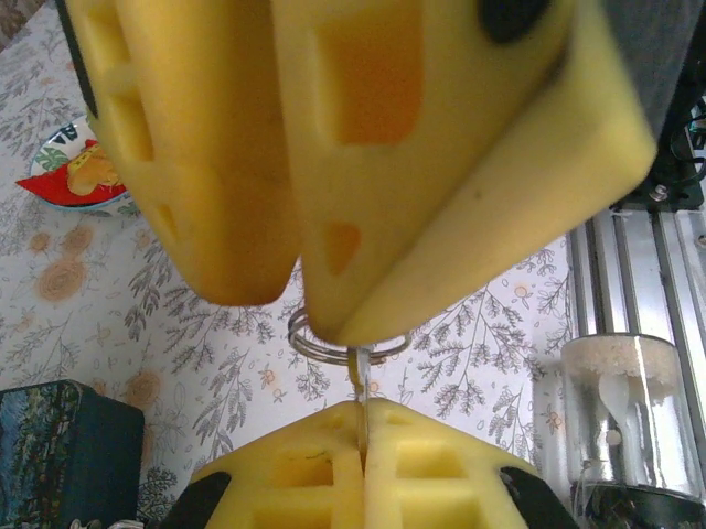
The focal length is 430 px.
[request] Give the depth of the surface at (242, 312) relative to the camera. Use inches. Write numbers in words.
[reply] fourteen inches
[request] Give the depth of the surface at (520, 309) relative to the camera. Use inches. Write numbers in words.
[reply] thirteen inches
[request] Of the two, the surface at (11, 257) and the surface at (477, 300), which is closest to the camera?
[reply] the surface at (477, 300)
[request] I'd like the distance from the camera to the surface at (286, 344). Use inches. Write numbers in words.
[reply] thirteen inches
